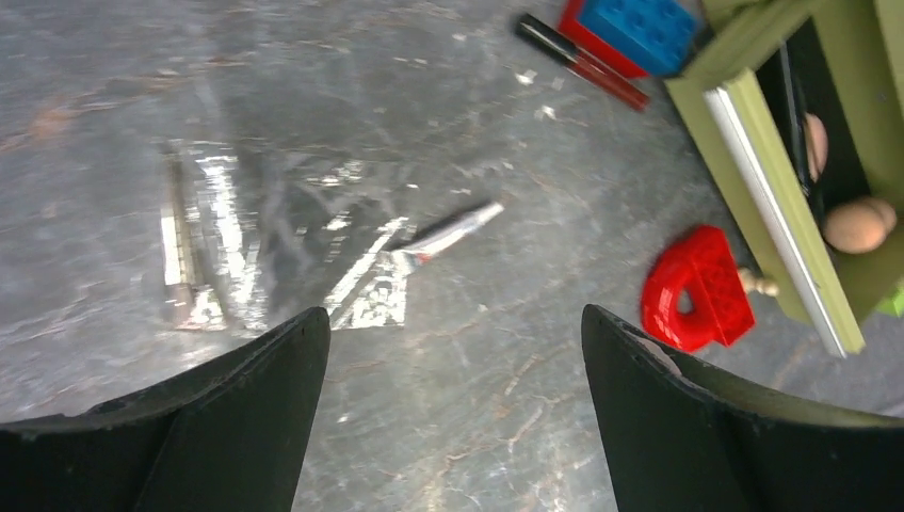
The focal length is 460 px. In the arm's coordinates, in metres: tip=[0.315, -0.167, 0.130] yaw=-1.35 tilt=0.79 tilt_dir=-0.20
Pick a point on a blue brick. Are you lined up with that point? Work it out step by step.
Blue brick: at (648, 27)
Where the gripper would land if it went straight down: (374, 255)
Gap right in the image ~ 0.147 m
Gap up in the image ~ 0.124 m
Image right, in the arm's axes = (cos(yaw), sin(yaw)) = (cos(-1.35), sin(-1.35)) = (0.219, -0.976)
Image up, in the arm's axes = (-sin(yaw), cos(yaw)) = (0.976, 0.219)
Move = gap right * image right + gap up * image up = 0.147 * (0.219, -0.976) + 0.124 * (0.976, 0.219) = (0.153, -0.116) m
Goal = tip + move = (0.315, -0.167) + (0.153, -0.116) = (0.468, -0.283) m
Distance to move = sqrt(0.153**2 + (-0.116)**2) = 0.192 m
Lined up (within 0.02 m)? 0.192 >= 0.02, so no
